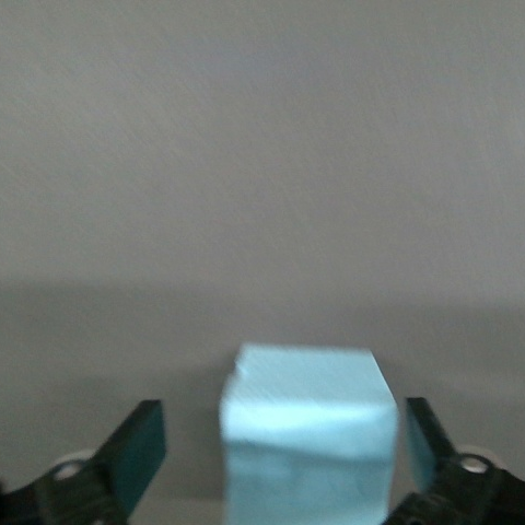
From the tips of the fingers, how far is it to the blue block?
2.5 cm in a straight line.

